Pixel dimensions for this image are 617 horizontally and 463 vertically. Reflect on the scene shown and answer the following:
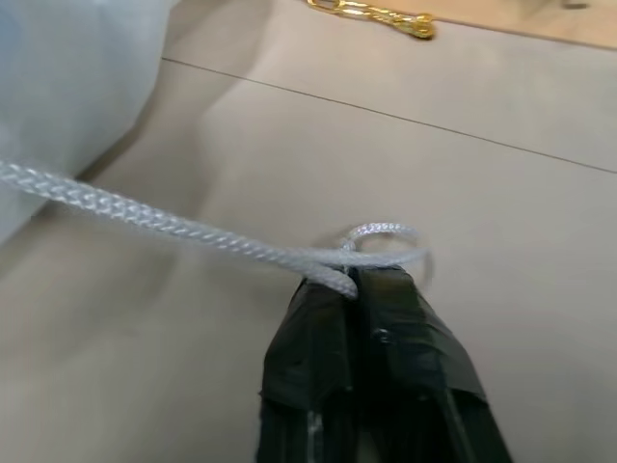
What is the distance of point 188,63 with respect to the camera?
18.4 centimetres

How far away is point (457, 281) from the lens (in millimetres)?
102

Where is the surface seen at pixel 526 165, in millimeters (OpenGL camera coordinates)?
(82, 25, -140)

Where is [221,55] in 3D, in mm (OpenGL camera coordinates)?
(-42, 89, -190)

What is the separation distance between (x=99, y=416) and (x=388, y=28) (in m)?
0.226

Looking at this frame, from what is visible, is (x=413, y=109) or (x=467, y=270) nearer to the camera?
(x=467, y=270)

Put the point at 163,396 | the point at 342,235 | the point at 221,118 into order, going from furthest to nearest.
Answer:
the point at 221,118 → the point at 342,235 → the point at 163,396

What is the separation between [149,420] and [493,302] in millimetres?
86

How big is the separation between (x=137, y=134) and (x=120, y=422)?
10.2 centimetres

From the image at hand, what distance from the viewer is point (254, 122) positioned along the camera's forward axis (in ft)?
0.499

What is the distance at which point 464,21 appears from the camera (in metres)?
0.220

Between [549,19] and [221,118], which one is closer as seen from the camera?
[221,118]

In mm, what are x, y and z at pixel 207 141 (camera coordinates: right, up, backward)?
(-36, 34, -142)

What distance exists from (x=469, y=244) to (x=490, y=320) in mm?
25

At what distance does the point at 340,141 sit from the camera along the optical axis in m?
0.145

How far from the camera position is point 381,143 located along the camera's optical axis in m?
0.145

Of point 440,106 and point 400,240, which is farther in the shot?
point 440,106

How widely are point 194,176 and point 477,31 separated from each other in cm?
19.1

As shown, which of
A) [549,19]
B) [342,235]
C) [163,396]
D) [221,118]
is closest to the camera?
[163,396]

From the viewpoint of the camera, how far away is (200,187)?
0.124 metres

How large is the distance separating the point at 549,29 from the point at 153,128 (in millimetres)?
220

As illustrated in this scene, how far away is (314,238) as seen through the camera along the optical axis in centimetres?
10.8

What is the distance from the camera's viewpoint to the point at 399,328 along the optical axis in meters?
0.064
